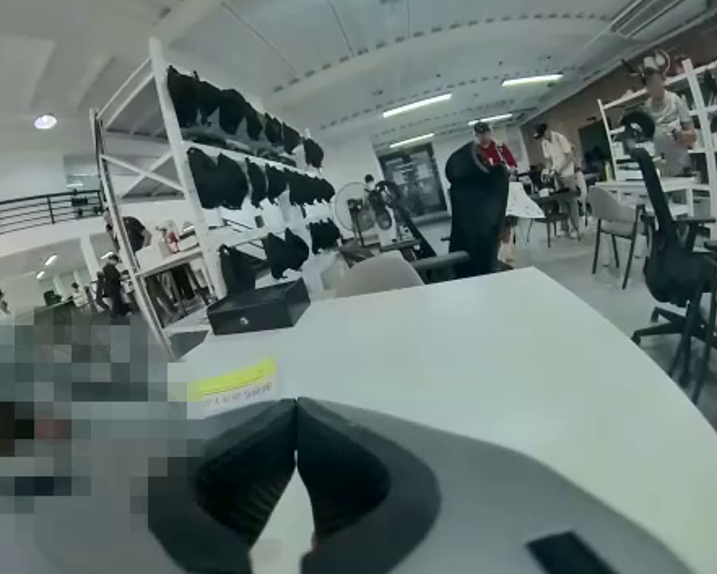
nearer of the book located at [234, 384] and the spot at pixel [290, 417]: the spot at pixel [290, 417]
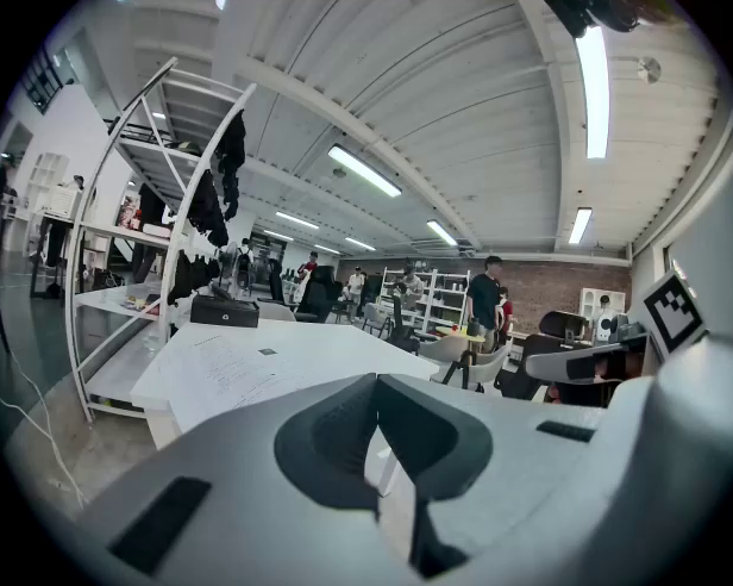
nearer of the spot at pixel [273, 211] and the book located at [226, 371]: the book located at [226, 371]
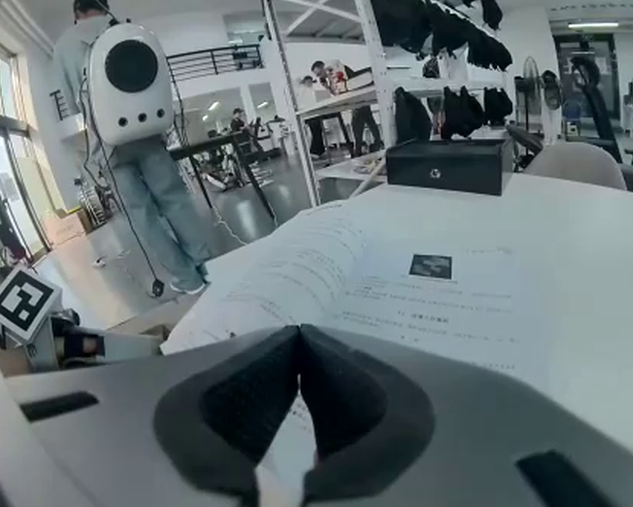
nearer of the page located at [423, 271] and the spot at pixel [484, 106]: the page located at [423, 271]
